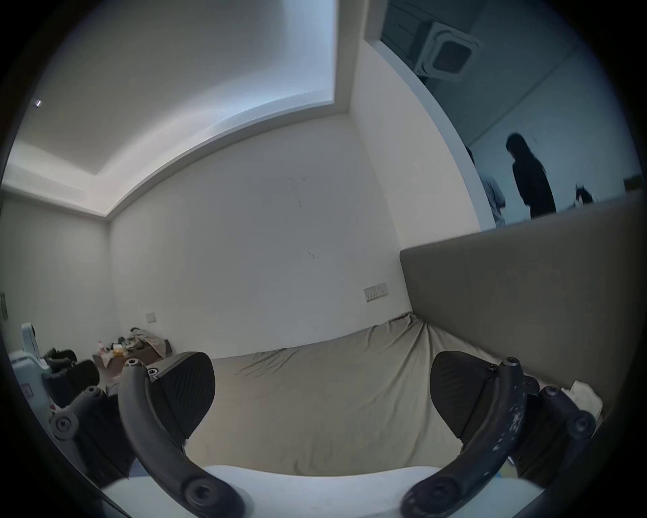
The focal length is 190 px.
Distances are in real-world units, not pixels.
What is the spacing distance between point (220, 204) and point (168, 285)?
922 mm

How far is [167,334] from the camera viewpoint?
138.8 cm

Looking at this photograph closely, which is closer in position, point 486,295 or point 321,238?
point 486,295

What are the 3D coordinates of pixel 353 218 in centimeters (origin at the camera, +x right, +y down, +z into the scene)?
(22.6, -30.9, 141.6)

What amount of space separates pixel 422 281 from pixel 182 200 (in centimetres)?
210.5

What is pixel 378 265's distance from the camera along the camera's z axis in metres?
1.396

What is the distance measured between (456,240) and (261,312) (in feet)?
4.424

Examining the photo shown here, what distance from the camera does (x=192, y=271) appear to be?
1415 millimetres

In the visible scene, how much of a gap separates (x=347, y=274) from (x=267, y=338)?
2.634 ft

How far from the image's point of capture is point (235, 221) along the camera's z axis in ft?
4.700

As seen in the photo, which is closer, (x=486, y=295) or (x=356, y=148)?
(x=486, y=295)

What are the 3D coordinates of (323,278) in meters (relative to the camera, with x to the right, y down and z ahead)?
(0.001, 0.138, 1.399)

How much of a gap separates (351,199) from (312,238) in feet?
1.406

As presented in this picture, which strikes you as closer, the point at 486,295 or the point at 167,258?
the point at 486,295

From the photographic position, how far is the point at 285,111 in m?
1.329

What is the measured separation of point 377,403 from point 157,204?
94.16 inches

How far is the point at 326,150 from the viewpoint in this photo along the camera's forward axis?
144.9cm

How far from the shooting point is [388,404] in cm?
53.3

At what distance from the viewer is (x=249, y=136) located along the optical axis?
4.803ft

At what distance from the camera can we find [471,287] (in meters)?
0.607

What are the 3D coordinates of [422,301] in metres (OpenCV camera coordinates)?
(0.638, 0.270, 1.119)
